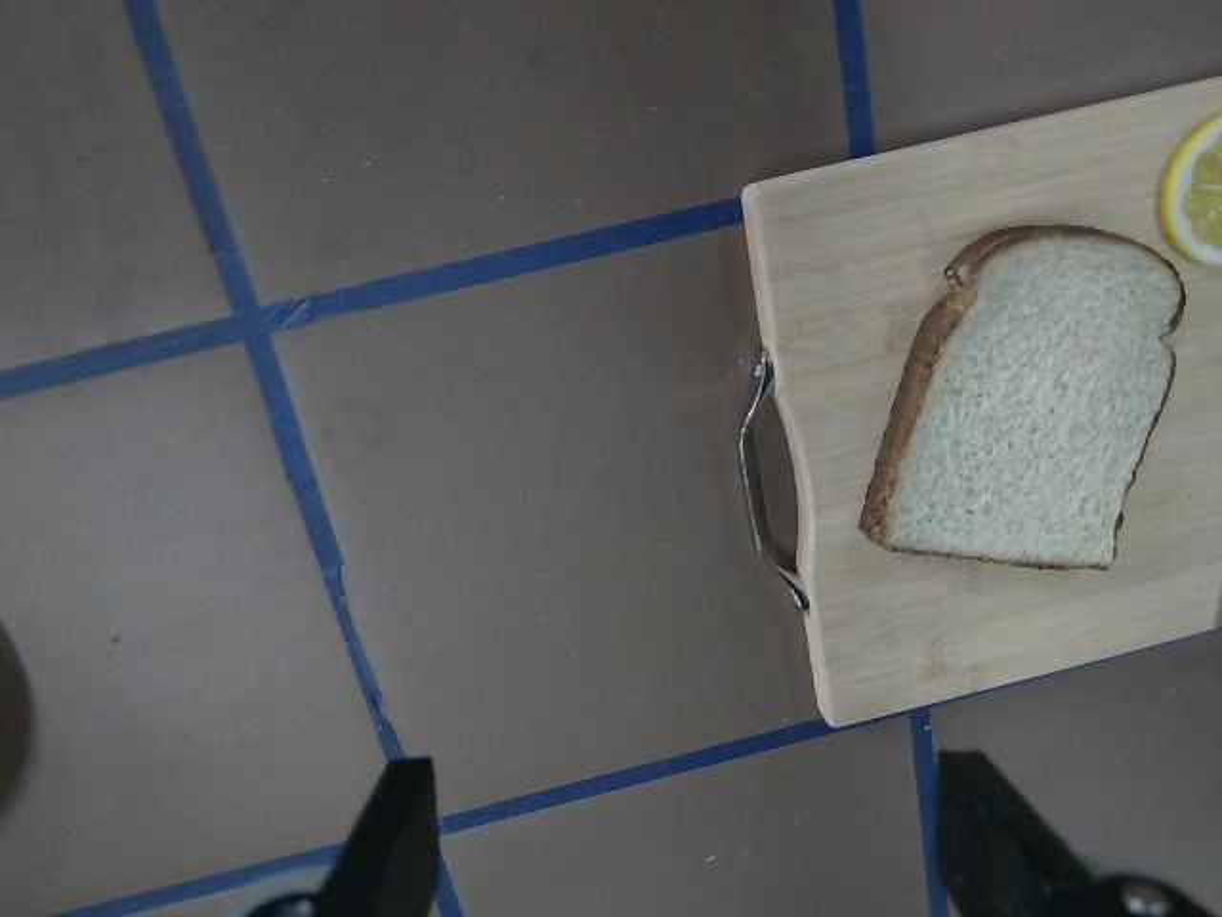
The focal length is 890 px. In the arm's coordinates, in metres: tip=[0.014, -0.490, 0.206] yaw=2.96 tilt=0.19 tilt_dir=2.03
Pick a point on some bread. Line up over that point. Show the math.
Bread: pixel (1041, 363)
Going straight down, the gripper lands at: (587, 472)
Offset right in the image ~ 0.173 m
Offset up in the image ~ 0.041 m
Image right, in the arm's axes = (cos(yaw), sin(yaw)) = (cos(2.96), sin(2.96)) = (-0.984, 0.181)
Image up, in the arm's axes = (-sin(yaw), cos(yaw)) = (-0.181, -0.984)
Move = offset right * image right + offset up * image up = 0.173 * (-0.984, 0.181) + 0.041 * (-0.181, -0.984) = (-0.178, -0.009) m
Goal = tip + move = (0.014, -0.490) + (-0.178, -0.009) = (-0.164, -0.499) m
Length of the move = sqrt((-0.178)**2 + (-0.009)**2) = 0.178 m
Lined up to begin with (within 0.02 m)? 0.178 >= 0.02, so no
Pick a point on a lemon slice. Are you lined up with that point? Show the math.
Lemon slice: pixel (1194, 176)
Going straight down, the gripper lands at: (587, 472)
Offset right in the image ~ 0.229 m
Offset up in the image ~ 0.109 m
Image right, in the arm's axes = (cos(yaw), sin(yaw)) = (cos(2.96), sin(2.96)) = (-0.984, 0.181)
Image up, in the arm's axes = (-sin(yaw), cos(yaw)) = (-0.181, -0.984)
Move = offset right * image right + offset up * image up = 0.229 * (-0.984, 0.181) + 0.109 * (-0.181, -0.984) = (-0.245, -0.066) m
Goal = tip + move = (0.014, -0.490) + (-0.245, -0.066) = (-0.231, -0.556) m
Length of the move = sqrt((-0.245)**2 + (-0.066)**2) = 0.254 m
Lined up (within 0.02 m)? 0.254 >= 0.02, so no
